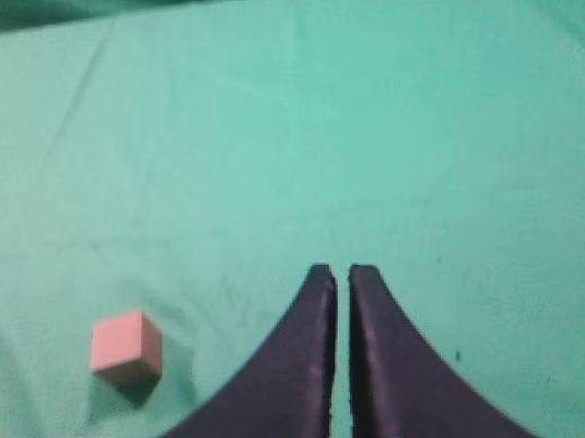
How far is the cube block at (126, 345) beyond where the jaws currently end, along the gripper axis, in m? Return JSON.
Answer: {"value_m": 0.146}
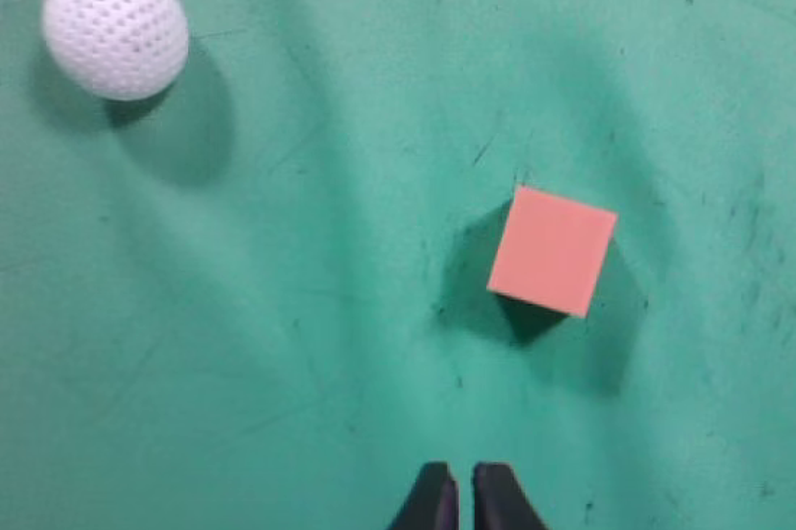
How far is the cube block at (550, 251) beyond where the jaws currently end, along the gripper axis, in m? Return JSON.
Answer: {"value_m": 0.099}
